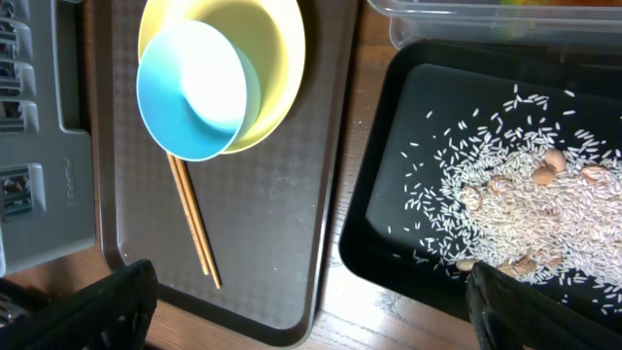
What depth would a depth sensor at the camera report for point (351, 47), in centimetres? Digits only.
=> 26.4
Tell me if point (217, 287) is farther away than point (385, 185).
=> Yes
I want to know how far point (537, 236) is from the camera. Report lengths in centimetres. Digits only.
=> 23.7
